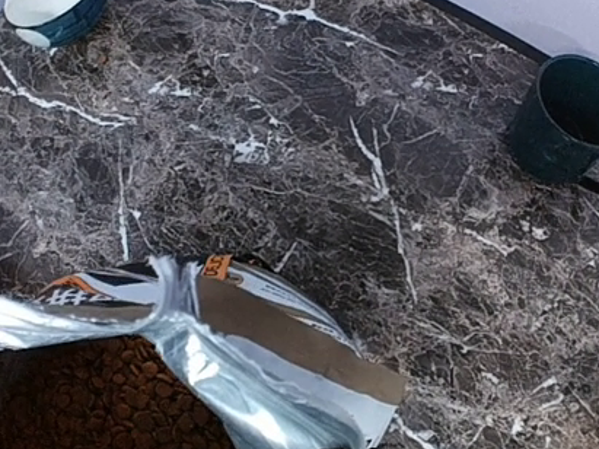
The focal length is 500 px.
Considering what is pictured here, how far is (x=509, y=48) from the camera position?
456 mm

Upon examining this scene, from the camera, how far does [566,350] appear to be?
0.363 m

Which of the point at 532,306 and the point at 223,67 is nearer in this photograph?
the point at 532,306

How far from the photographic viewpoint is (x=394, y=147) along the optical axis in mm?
425

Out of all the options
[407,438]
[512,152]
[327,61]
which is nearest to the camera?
[407,438]

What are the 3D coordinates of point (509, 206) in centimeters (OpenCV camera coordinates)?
(18.0, -1.5, 40.4)

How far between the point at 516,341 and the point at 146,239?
31.6 centimetres

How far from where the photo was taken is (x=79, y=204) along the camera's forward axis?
42.4 cm

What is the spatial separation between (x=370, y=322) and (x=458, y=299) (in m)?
0.073

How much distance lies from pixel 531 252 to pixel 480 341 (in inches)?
3.52

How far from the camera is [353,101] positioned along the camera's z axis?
0.442 meters

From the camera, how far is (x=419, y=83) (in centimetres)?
44.5

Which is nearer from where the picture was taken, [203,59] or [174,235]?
[174,235]

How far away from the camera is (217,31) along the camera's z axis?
47.5 cm

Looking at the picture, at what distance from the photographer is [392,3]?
47.7 cm

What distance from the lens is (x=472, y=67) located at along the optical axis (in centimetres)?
44.9

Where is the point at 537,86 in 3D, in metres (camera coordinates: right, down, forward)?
(0.181, -0.106, 0.344)

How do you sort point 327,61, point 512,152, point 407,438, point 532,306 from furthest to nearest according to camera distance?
point 327,61 > point 512,152 > point 532,306 > point 407,438

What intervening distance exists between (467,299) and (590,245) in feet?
0.424

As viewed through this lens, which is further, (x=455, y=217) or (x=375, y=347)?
(x=455, y=217)

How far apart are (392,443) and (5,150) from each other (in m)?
0.451

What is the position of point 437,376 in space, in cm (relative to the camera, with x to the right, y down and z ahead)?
(10.5, 11.8, 36.4)

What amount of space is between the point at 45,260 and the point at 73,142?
0.116m
